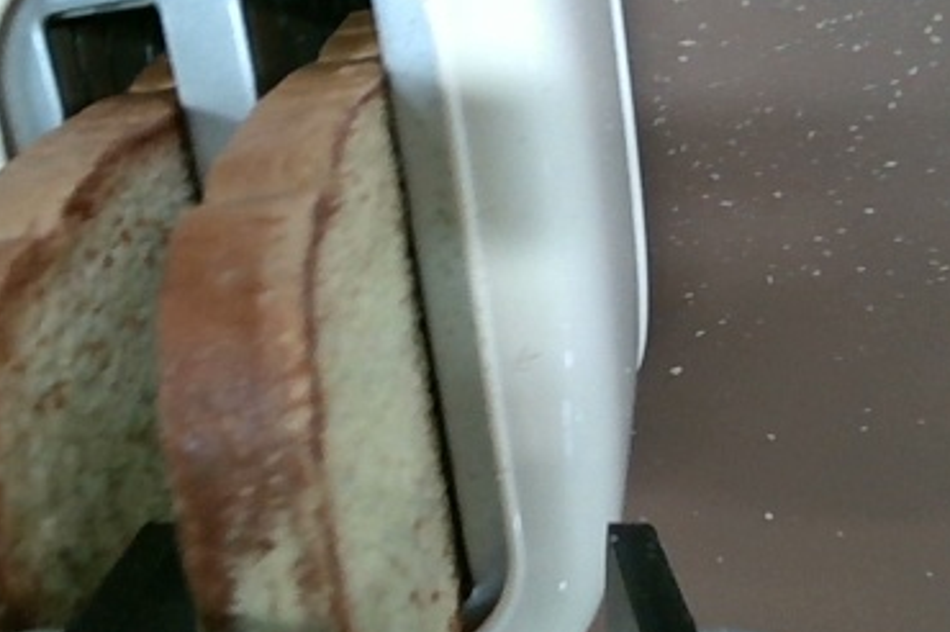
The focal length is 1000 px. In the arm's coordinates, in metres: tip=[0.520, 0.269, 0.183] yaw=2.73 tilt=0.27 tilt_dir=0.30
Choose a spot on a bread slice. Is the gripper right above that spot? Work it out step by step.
Bread slice: at (293, 371)
Going straight down, the gripper lands at: (397, 564)
Gap right in the picture ~ -0.001 m
Gap up in the picture ~ 0.052 m
Picture right, in the arm's axes = (cos(yaw), sin(yaw)) = (cos(2.73), sin(2.73)) = (-0.916, 0.400)
Picture up, in the arm's axes = (-sin(yaw), cos(yaw)) = (-0.400, -0.916)
Move = gap right * picture right + gap up * picture up = -0.001 * (-0.916, 0.400) + 0.052 * (-0.400, -0.916) = (-0.020, -0.048) m
Target = tip + move = (0.520, 0.269) + (-0.020, -0.048) = (0.500, 0.221) m
Length of the move = sqrt((-0.020)**2 + (-0.048)**2) = 0.052 m
Lined up (within 0.02 m)? 0.052 >= 0.02, so no
